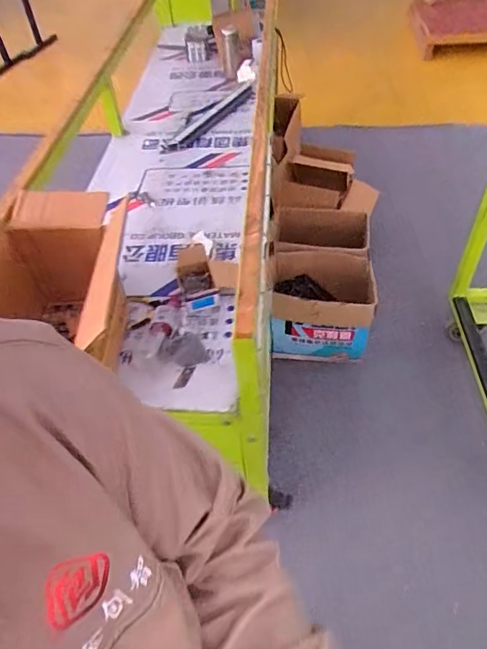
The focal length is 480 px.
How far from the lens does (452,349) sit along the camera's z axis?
1901 millimetres

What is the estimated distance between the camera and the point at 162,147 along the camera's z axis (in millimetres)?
1627

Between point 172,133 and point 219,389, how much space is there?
0.984m

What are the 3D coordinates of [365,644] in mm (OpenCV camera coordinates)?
(308, 806, 1212)

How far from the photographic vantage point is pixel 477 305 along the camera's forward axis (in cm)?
173.8

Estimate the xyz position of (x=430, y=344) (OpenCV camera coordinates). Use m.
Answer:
(0.776, 0.085, 1.997)

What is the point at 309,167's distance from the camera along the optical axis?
194.3cm

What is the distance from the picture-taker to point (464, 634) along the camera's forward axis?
4.071 feet

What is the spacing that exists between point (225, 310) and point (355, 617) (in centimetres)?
87.8

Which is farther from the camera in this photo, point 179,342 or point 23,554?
point 179,342

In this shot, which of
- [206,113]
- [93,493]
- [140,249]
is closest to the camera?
[93,493]

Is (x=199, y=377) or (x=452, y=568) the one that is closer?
(x=199, y=377)

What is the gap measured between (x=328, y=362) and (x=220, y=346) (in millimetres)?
853

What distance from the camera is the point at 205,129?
166.6cm

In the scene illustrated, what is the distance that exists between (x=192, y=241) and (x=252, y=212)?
1.227 feet

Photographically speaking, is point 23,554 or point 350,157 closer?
point 23,554

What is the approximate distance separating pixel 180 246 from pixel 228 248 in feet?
0.430

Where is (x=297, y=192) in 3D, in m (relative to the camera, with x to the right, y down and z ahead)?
(0.216, -0.528, 1.920)

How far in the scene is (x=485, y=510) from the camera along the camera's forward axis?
139.0 centimetres

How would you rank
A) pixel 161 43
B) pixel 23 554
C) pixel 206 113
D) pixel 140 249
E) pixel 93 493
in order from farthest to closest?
pixel 161 43, pixel 206 113, pixel 140 249, pixel 93 493, pixel 23 554

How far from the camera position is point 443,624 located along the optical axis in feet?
4.136

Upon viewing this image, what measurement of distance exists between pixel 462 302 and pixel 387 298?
1.613ft

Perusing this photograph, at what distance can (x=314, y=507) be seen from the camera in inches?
60.56
